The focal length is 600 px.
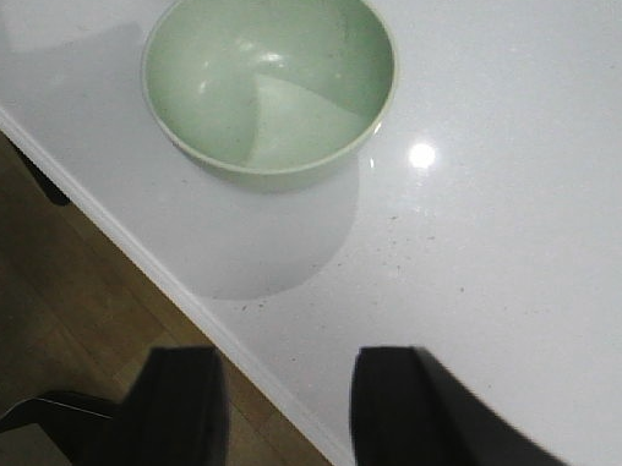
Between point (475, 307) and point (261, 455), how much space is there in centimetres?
78.7

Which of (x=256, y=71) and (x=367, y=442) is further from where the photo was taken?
(x=256, y=71)

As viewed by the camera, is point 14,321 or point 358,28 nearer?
point 358,28

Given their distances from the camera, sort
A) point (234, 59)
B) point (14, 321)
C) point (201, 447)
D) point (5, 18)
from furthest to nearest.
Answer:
1. point (14, 321)
2. point (5, 18)
3. point (234, 59)
4. point (201, 447)

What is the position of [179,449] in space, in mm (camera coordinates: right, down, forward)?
(-18, 29, 81)

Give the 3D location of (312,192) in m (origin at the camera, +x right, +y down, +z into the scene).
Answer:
(0.001, -0.023, 0.350)

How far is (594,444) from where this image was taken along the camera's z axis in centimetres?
30.0

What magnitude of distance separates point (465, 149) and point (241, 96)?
0.14 m

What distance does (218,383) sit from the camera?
10.4 centimetres

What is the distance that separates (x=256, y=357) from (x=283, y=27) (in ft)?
0.62

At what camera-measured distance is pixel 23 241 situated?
1144 millimetres

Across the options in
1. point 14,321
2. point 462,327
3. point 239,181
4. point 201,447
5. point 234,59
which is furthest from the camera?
point 14,321

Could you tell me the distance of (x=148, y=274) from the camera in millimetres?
330

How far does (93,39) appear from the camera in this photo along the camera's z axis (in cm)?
39.4

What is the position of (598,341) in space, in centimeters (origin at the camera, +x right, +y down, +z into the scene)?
(14.6, 5.6, 32.0)

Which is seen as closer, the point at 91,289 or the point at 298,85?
the point at 298,85

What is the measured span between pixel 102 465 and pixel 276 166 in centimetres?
27.5

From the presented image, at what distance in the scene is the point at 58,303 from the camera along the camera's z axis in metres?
1.10

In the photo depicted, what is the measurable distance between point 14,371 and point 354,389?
1105mm

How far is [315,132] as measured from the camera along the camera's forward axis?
35.0cm

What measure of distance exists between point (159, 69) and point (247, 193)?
0.09m

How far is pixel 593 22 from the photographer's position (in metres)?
0.41

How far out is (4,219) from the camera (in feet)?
3.81
